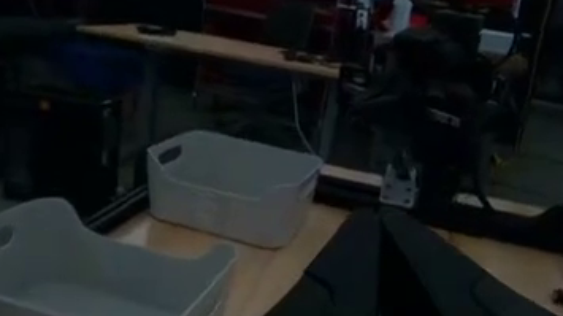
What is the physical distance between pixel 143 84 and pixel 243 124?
2.417 feet

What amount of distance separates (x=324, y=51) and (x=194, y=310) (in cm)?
321.4

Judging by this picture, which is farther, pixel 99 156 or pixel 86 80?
pixel 86 80

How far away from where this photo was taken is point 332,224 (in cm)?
68.4

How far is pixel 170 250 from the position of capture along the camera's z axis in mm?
578

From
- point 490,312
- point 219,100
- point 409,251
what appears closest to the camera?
point 490,312

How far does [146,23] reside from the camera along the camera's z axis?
3.895 meters

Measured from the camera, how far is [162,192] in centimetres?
62.2

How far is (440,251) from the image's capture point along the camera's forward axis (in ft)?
0.261

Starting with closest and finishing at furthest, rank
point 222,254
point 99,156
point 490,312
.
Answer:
point 490,312 → point 222,254 → point 99,156

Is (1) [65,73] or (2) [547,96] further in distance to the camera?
(2) [547,96]

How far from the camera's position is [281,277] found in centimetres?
54.5

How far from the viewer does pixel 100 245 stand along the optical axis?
473 millimetres

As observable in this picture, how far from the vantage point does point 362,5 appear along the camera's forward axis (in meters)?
2.678

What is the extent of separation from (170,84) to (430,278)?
3.922 m

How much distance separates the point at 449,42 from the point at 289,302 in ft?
1.904

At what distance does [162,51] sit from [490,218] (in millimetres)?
2641

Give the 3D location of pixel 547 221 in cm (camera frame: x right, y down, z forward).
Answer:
(36.6, 8.8, 67.5)

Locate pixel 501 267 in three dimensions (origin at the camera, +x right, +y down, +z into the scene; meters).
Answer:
(0.272, 0.136, 0.615)

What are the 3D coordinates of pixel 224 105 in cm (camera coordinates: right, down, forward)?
(-40.8, -38.4, 380.1)

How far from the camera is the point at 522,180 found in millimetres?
3362

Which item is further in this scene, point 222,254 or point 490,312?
point 222,254
